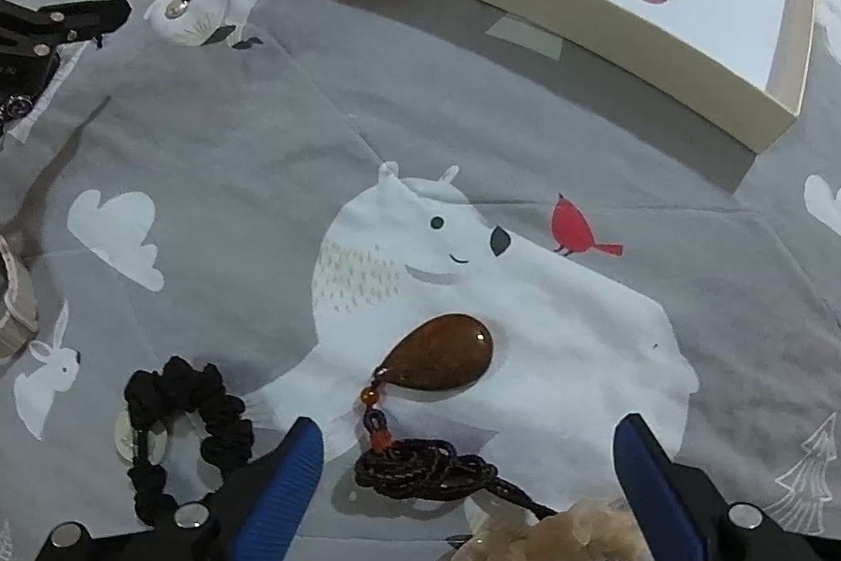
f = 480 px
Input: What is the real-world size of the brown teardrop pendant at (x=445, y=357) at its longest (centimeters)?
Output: Around 3.4 centimeters long.
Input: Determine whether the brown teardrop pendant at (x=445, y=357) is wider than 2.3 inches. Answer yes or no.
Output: No.
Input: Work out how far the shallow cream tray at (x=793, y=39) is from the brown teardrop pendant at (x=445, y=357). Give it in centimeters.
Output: ~24.9 centimeters
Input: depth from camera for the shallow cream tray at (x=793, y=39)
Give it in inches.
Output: Roughly 7.5 inches.
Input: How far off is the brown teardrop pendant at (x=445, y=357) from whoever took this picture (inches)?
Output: 6.0 inches, roughly.
